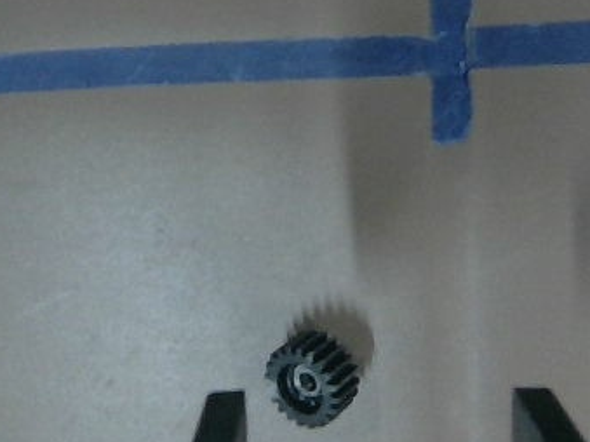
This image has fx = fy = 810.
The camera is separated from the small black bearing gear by 20.2 centimetres.
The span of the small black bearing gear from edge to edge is 2.3 centimetres.
